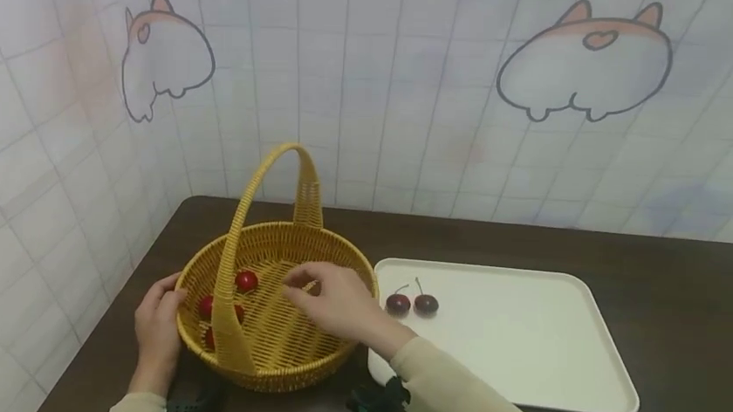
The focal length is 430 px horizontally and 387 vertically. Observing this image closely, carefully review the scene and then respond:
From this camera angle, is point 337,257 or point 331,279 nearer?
point 331,279

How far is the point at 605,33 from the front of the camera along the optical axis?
553 millimetres

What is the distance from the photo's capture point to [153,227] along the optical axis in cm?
69.1

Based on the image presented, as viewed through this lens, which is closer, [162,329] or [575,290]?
[162,329]

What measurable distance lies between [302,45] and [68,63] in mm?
312

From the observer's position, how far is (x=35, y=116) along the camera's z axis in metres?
0.361

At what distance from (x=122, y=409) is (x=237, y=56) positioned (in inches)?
20.36

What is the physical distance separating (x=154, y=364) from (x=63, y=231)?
18.9cm

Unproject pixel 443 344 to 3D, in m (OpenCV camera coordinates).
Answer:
(0.097, 0.197, 0.592)

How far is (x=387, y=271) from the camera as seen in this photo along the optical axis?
2.240 ft

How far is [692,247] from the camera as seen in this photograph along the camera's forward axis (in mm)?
781

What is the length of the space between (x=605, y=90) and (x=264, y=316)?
0.573 m

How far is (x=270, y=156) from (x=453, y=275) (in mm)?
377

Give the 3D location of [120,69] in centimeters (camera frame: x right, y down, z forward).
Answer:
(-29.6, -18.2, 48.4)

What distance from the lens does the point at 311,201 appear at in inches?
23.83

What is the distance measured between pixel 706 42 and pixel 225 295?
643 millimetres

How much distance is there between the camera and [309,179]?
0.580 m

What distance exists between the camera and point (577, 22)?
0.551 meters

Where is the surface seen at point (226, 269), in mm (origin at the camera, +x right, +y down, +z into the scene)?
(-123, 61, 372)

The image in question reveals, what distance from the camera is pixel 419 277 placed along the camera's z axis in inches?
26.47
